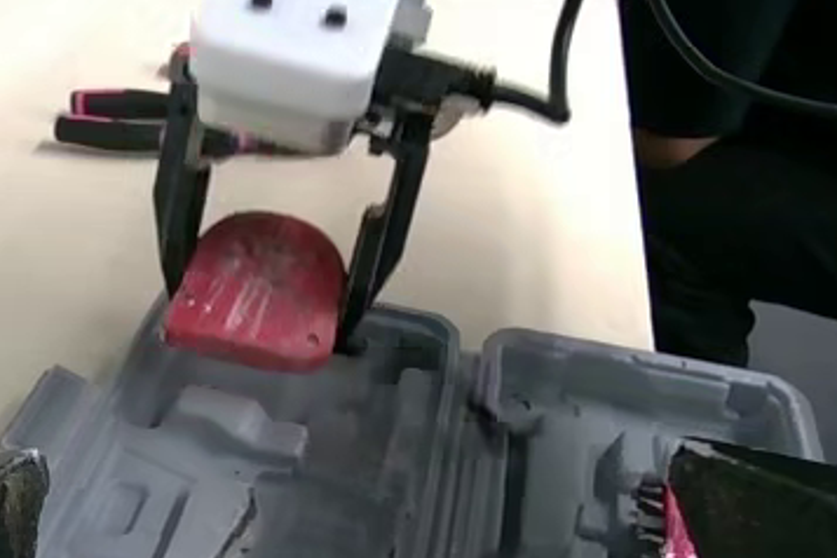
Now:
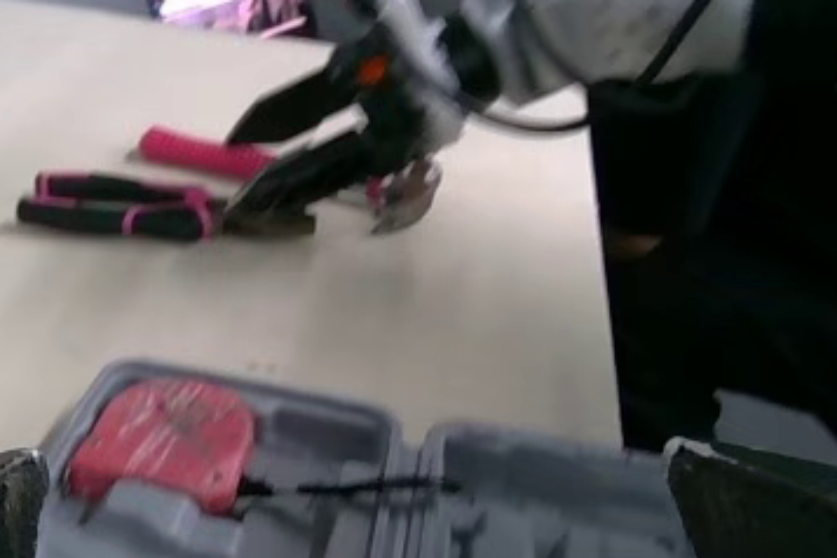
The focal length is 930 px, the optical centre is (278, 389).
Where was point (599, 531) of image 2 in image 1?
[652, 433]
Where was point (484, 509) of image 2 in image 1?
[540, 413]
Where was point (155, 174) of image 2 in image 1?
hidden
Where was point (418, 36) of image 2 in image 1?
moved
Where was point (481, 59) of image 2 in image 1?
moved
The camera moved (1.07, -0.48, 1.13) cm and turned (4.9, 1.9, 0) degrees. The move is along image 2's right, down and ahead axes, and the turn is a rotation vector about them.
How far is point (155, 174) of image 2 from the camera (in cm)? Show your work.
Match in image 1: hidden, so can't triangulate
Depth ≈ 52.6 cm
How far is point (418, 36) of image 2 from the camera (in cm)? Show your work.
Match in image 1: it moved, so can't triangulate
Depth ≈ 40.4 cm
